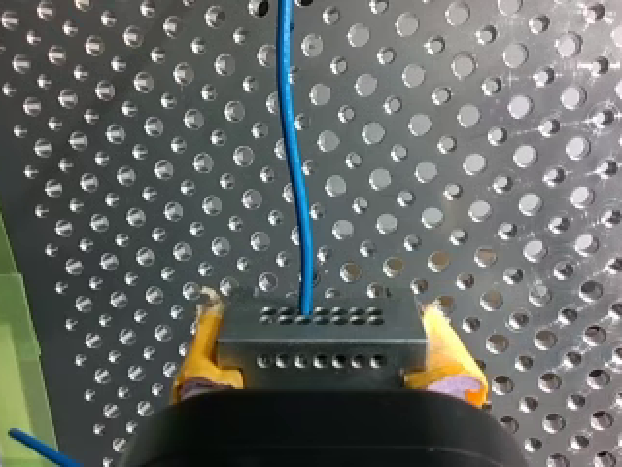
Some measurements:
distance from camera to the perforated table at [576, 195] (meters)? Roughly is fine. Answer: 0.24 metres.
Could you check if the spot at pixel [518, 84] is closer to the camera than 0.5 metres? Answer: Yep.
The spot at pixel [512, 409] from the perforated table at [576, 195], distance (meters)? Roughly is fine. Answer: Straight line: 0.10 metres.
Next: the connector at [321, 333] or the spot at pixel [455, 215], which is closer to the camera? Answer: Pretty sure it's the connector at [321, 333].
How much more remote from the camera is the spot at pixel [90, 298] than the spot at pixel [519, 131] (meters)? Roughly is fine. Answer: I'd say 0.06 metres.
Camera-to-spot at pixel [512, 409] range (meters)? Roughly is fine. Answer: 0.27 metres.
What's the depth to the spot at pixel [72, 205] (meters)? Roughly is fine. Answer: The spot at pixel [72, 205] sits about 0.29 metres away.
